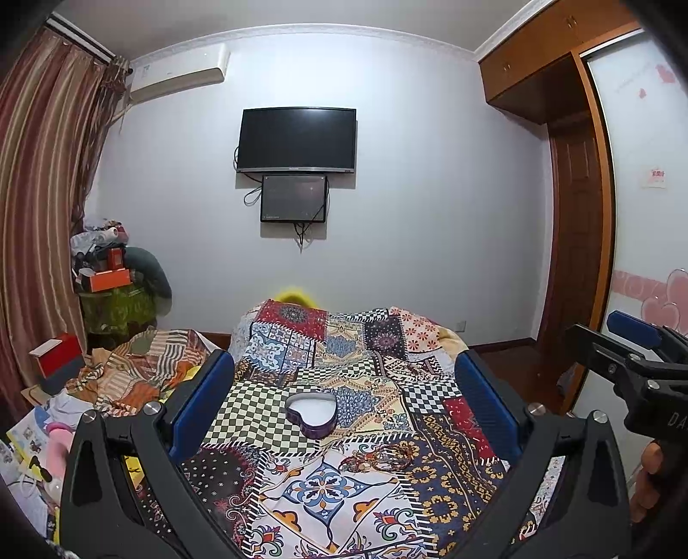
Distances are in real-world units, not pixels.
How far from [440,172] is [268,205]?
1.158 meters

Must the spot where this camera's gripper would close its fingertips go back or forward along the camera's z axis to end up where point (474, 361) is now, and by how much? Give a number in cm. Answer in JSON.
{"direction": "back", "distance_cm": 3.5}

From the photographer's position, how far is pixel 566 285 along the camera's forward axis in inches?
62.06

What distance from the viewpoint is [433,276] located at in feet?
5.796

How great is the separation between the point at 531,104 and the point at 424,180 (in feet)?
3.940

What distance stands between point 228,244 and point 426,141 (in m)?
1.489

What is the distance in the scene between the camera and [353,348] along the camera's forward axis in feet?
2.868

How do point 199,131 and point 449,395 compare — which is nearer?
point 449,395

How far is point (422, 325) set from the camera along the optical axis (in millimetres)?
948

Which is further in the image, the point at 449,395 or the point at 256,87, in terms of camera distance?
the point at 256,87

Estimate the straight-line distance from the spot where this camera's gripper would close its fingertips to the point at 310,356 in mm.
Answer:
684

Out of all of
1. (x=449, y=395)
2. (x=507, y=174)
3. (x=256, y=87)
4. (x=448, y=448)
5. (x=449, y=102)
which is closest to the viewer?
(x=448, y=448)

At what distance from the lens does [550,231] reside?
5.735 feet

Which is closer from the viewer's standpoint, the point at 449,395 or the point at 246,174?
the point at 449,395

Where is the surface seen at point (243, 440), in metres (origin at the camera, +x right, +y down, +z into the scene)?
(-0.167, 0.270, 0.352)

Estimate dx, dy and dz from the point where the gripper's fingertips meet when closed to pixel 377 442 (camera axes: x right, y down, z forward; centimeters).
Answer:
(5.2, 22.6, 22.6)

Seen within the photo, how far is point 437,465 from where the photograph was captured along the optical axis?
0.272 meters

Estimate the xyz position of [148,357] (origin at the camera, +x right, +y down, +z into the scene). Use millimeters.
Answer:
(-848, 344, 870)

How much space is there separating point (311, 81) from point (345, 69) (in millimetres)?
264

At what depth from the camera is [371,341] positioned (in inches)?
36.68

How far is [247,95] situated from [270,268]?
1227 mm

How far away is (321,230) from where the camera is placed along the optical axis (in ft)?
5.352

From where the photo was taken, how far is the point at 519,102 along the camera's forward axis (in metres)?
1.377

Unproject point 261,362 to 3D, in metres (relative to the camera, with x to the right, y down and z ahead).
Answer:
(-0.229, 0.234, 0.678)

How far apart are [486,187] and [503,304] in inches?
37.12

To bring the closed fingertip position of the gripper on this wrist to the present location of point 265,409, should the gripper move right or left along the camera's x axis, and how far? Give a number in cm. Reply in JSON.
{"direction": "left", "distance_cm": 15.5}

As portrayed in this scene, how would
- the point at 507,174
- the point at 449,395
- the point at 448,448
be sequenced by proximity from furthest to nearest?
the point at 507,174
the point at 449,395
the point at 448,448
